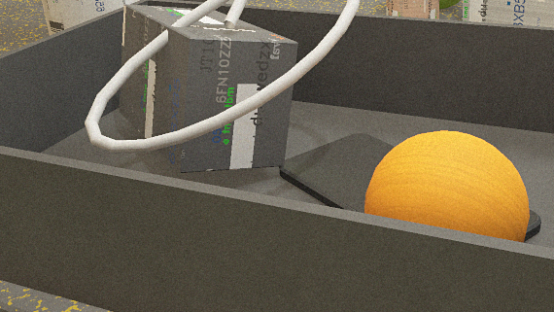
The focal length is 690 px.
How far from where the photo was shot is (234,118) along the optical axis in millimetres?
351

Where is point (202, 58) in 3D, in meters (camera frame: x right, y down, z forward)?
(-0.040, -0.053, 0.377)

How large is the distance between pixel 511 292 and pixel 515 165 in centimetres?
20.8

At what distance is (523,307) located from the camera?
22.7 cm

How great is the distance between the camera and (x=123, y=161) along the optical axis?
46.5 centimetres

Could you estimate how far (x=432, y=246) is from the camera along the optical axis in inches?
9.16

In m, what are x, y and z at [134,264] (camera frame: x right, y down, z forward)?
(-0.062, 0.047, 0.309)

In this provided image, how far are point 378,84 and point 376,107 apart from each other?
1.9cm

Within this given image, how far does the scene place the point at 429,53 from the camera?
0.471 metres

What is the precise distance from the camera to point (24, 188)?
0.320 metres

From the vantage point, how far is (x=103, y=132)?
20.10 inches

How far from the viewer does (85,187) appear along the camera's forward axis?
0.988ft
